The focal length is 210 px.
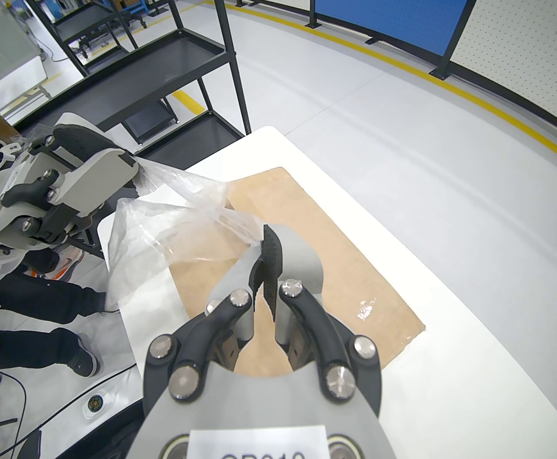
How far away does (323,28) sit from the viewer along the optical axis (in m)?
2.045

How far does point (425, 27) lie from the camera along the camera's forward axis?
55.00 inches

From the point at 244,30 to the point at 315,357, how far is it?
3.239m

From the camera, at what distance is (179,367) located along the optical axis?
6.7 cm

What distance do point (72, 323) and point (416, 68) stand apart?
9.870 feet

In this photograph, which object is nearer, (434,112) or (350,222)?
(350,222)

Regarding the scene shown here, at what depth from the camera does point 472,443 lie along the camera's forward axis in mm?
298

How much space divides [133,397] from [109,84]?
3.274 ft

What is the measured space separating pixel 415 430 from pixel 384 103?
6.058ft

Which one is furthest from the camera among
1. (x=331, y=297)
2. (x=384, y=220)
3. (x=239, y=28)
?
(x=239, y=28)

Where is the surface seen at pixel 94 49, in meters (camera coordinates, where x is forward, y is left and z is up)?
(2.462, 2.332, 2.484)

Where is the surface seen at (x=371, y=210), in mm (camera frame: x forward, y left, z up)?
(1135, -543, 133)

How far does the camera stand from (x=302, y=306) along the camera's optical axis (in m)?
0.085

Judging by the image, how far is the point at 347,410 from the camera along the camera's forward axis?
0.063 m

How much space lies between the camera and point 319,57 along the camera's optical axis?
1.812 metres

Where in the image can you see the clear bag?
(174, 226)

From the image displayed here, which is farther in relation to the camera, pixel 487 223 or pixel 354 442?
pixel 487 223

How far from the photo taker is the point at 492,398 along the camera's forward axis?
317 mm
